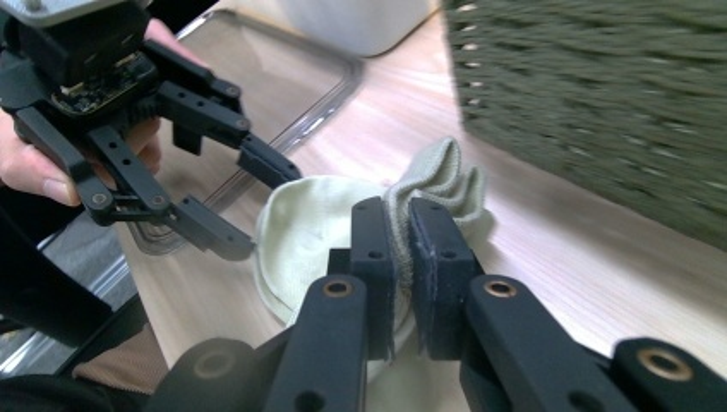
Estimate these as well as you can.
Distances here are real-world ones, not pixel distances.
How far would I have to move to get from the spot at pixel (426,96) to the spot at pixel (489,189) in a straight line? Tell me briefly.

~84 mm

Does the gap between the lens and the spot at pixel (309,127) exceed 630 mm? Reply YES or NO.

NO.

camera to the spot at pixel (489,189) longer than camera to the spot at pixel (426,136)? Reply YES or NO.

NO.

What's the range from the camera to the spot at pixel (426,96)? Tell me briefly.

Maybe 237 mm.

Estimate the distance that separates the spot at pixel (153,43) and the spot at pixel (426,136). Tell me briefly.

The distance is about 158 mm.

